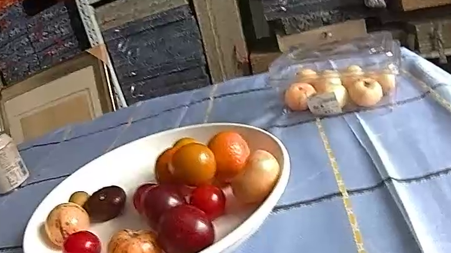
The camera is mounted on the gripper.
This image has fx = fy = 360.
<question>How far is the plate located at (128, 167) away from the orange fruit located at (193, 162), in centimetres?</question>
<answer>15.0 centimetres</answer>
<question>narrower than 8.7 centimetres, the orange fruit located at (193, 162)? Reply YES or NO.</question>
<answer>YES</answer>
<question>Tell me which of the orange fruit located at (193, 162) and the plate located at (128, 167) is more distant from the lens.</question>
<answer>the plate</answer>
